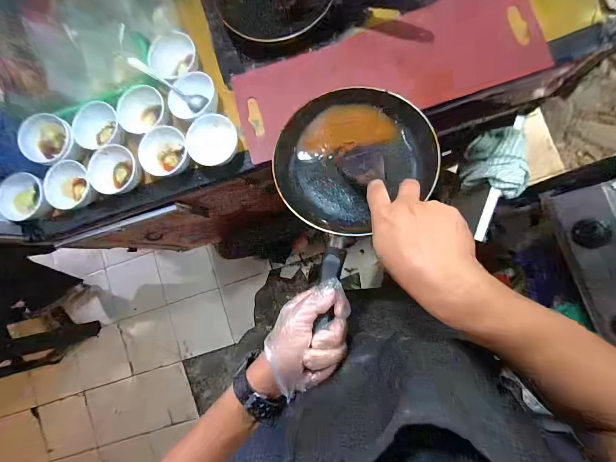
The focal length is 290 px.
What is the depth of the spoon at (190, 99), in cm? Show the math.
Edges: (126, 60), (205, 105)
Actual size across the view: about 17.0 cm
Size in the image = sqrt((205 - 126)^2 + (105 - 60)^2) = 91 px
Depth = focal length * actual size / size in the image = 290 * 17.0 / 91 = 54.2 cm
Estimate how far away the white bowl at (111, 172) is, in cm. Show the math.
Edges: (86, 170), (141, 170)
Actual size across the view: about 10.7 cm
Size in the image = 141 - 86 = 55 px
Depth = focal length * actual size / size in the image = 290 * 10.7 / 55 = 56.4 cm
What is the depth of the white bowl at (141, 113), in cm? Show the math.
Edges: (115, 109), (167, 109)
Actual size across the view: about 10.2 cm
Size in the image = 167 - 115 = 52 px
Depth = focal length * actual size / size in the image = 290 * 10.2 / 52 = 56.9 cm
